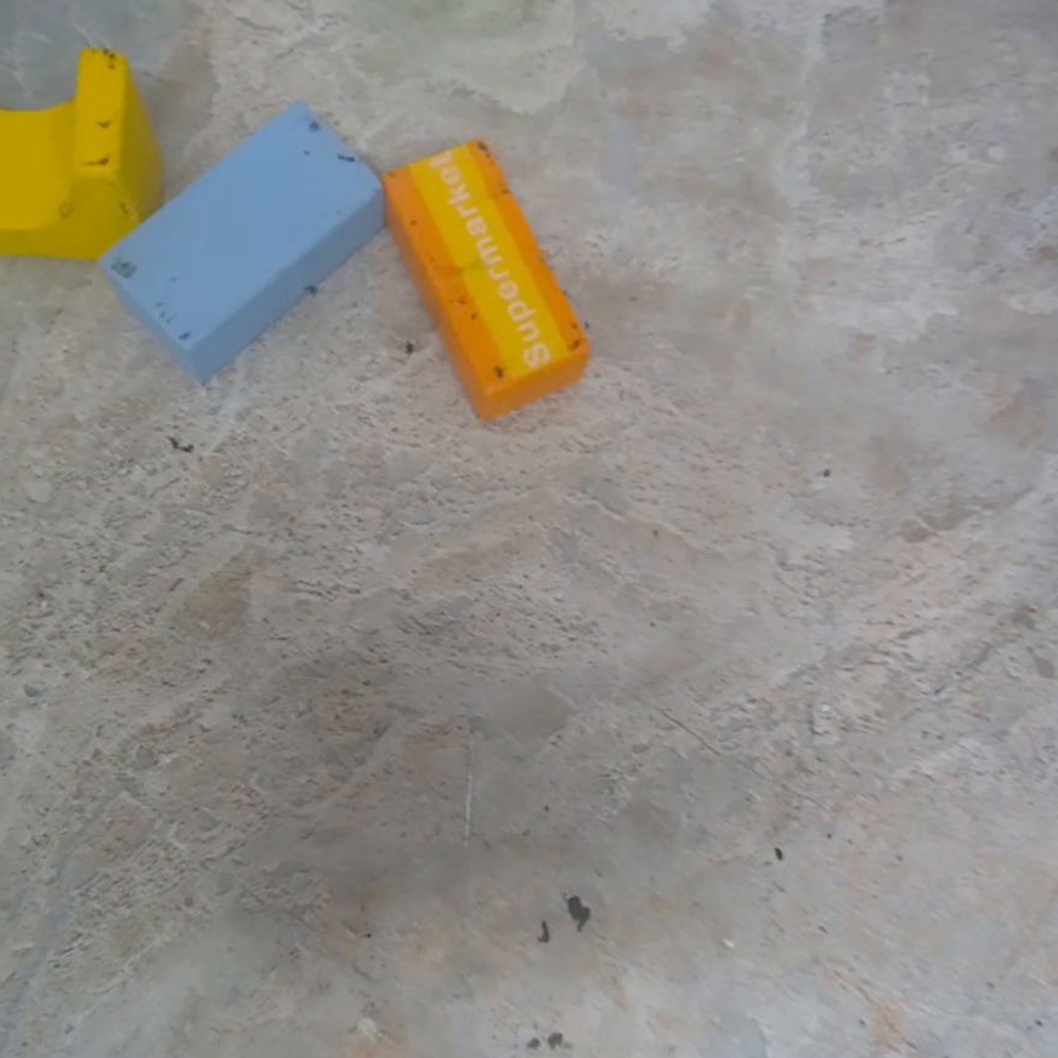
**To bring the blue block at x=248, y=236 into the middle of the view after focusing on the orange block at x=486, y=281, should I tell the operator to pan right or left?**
Left

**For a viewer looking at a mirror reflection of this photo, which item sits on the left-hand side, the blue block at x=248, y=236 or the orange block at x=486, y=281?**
The orange block

